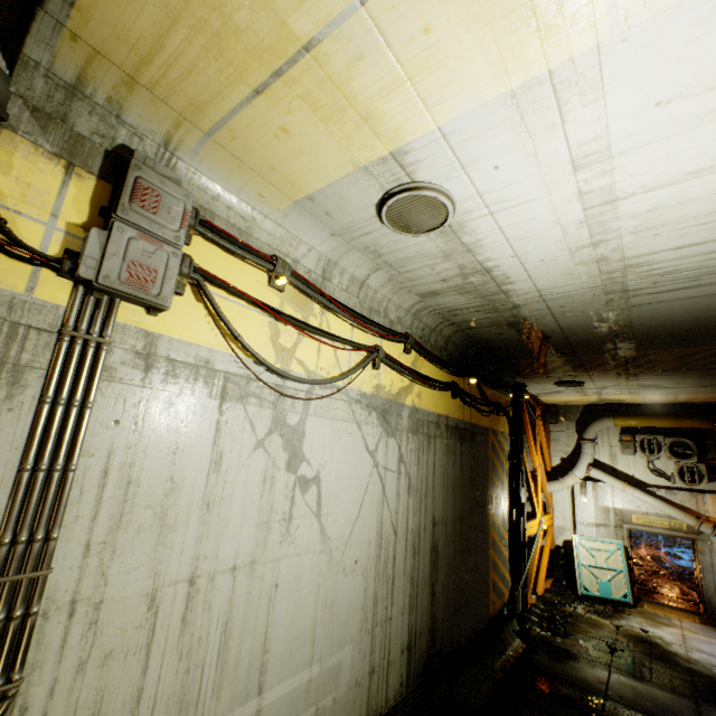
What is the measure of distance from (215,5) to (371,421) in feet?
15.4

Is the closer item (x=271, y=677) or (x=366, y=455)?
(x=271, y=677)

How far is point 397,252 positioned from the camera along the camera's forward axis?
4848mm

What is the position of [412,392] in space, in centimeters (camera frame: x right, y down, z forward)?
(99, 62, 654)

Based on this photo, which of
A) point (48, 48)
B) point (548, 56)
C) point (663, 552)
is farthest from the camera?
point (663, 552)

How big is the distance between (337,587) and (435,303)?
4.62 m

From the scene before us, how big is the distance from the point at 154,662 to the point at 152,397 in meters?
2.14

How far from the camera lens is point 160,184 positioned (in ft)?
10.1

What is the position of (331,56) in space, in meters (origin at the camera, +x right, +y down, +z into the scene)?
(-0.18, -2.09, 2.48)

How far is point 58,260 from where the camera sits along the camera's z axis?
8.43ft

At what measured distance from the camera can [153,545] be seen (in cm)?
296

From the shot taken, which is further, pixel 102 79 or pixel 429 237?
pixel 429 237

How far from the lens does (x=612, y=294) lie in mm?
5504

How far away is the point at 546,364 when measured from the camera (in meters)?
9.62

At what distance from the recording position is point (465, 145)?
310 cm

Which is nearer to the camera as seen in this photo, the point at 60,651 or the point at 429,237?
the point at 60,651

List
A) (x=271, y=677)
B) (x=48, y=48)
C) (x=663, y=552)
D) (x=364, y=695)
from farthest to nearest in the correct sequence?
(x=663, y=552)
(x=364, y=695)
(x=271, y=677)
(x=48, y=48)

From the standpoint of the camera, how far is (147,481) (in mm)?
2967

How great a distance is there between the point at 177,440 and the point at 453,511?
6121 mm

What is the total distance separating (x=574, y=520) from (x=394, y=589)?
41.0 feet

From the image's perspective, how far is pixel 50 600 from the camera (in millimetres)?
2438

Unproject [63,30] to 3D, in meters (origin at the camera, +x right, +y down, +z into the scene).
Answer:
(-2.02, -2.24, 2.45)

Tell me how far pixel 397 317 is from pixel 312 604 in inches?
172
